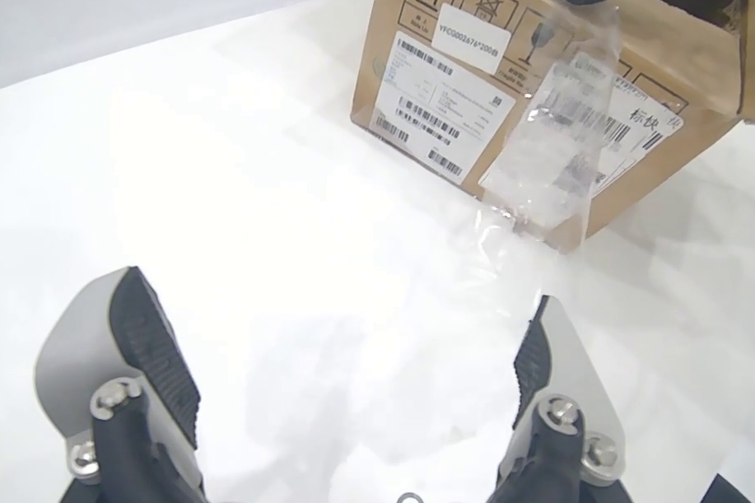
Between the white label near <467, 37> and the box near <719, 46>, the distance is 15.4 centimetres.
Along its longest axis, the white label near <467, 37> measures 5.0 centimetres.
